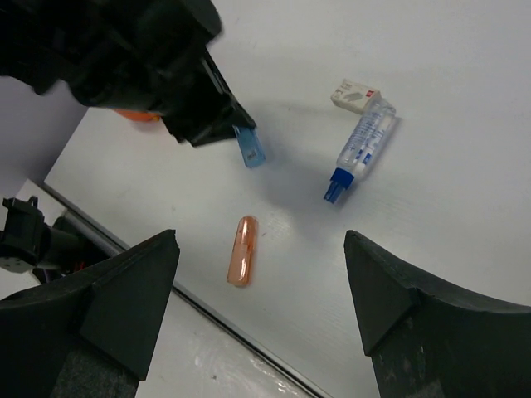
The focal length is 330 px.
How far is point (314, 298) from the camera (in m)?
0.345
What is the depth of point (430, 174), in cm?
33.6
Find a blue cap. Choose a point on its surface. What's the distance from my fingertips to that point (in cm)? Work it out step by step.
Where the fingertips would meet: pixel (259, 238), depth ≈ 14.9 cm
Blue cap: pixel (342, 178), depth ≈ 35.5 cm
Forward = object depth - fingertip depth = 35.5 - 14.9 = 20.6 cm
Right of the fingertips ≈ 8.1 cm
Down from the fingertips ≈ -3.9 cm
Distance = √(forward² + right² + down²) = √(20.6² + 8.1² + (-3.9)²) = 22.5 cm
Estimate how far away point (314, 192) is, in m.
0.388
